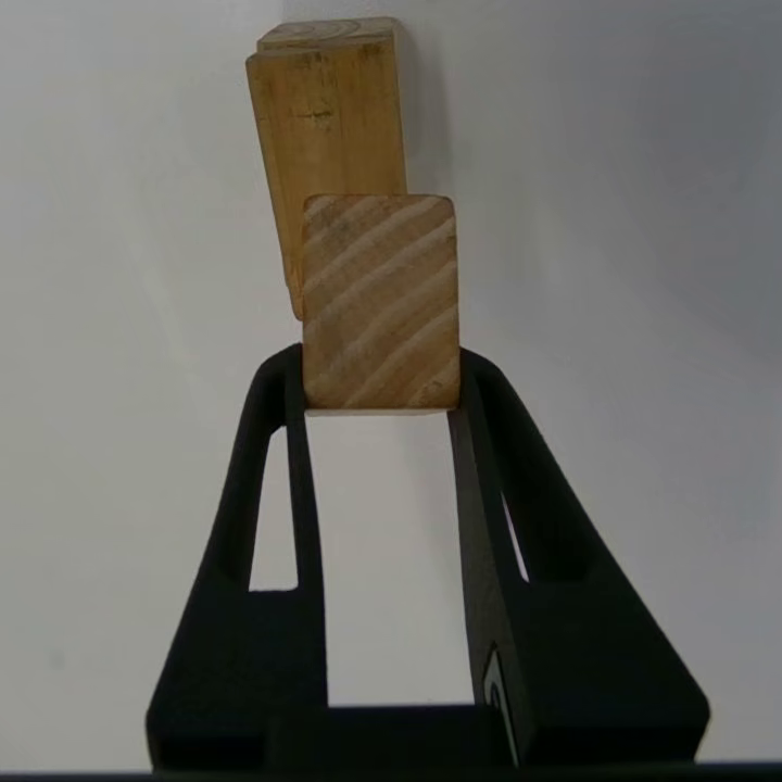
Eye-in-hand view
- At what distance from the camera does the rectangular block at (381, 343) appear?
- About 10.7 cm.
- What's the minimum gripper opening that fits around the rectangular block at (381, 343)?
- Around 2.3 cm across.
